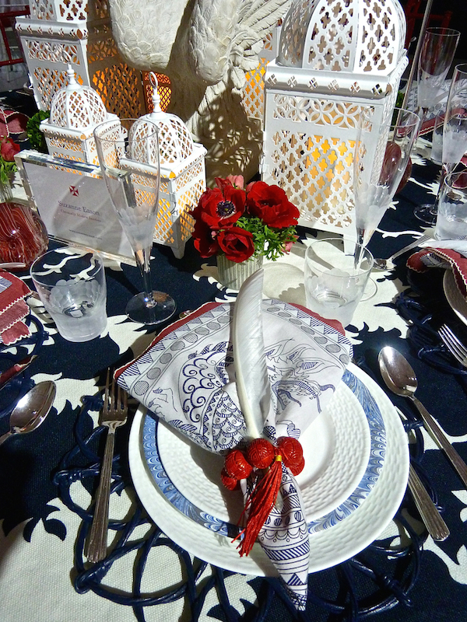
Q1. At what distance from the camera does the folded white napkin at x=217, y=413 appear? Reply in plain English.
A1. Depth: 0.461 m.

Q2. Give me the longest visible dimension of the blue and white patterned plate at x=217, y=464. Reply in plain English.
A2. Roughly 0.196 m at its longest.

